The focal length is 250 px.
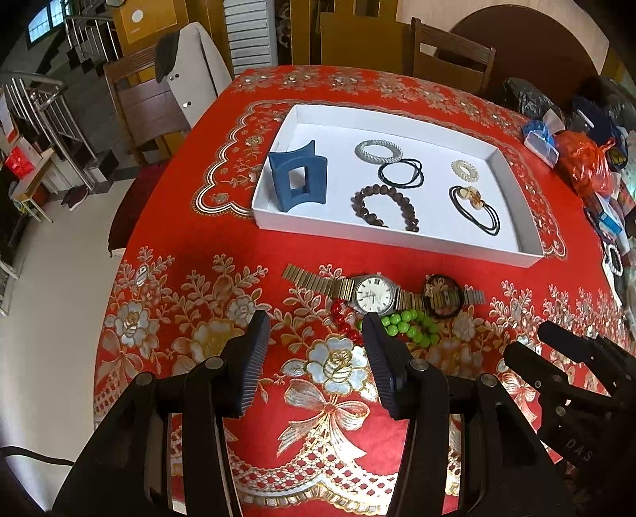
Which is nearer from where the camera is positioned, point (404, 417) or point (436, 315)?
point (404, 417)

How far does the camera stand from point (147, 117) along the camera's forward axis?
25.16 inches

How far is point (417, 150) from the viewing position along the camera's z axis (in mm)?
308

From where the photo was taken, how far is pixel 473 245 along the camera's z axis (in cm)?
20.3

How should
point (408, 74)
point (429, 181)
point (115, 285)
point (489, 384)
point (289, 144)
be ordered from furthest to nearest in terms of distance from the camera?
point (408, 74) → point (289, 144) → point (429, 181) → point (115, 285) → point (489, 384)

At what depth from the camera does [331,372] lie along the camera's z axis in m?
0.181

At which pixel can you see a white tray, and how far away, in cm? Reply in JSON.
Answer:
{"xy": [513, 187], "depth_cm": 25.9}

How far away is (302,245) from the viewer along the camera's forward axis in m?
0.234

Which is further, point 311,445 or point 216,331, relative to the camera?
point 216,331

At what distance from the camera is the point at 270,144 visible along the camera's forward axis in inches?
12.13

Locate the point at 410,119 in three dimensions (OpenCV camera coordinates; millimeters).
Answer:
(140, -207, 298)

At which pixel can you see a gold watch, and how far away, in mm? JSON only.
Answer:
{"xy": [372, 294], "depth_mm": 197}

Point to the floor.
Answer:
(60,278)

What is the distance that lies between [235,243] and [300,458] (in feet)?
0.679

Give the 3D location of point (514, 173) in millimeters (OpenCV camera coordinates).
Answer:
(361, -158, 313)

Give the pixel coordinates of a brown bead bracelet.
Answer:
(384,207)

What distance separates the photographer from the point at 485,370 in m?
0.175

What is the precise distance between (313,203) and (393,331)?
5.95 inches

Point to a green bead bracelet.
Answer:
(410, 322)

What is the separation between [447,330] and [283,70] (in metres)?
0.626

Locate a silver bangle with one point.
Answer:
(378, 150)

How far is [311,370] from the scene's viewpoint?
18.2 cm

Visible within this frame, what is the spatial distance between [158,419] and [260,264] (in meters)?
0.177
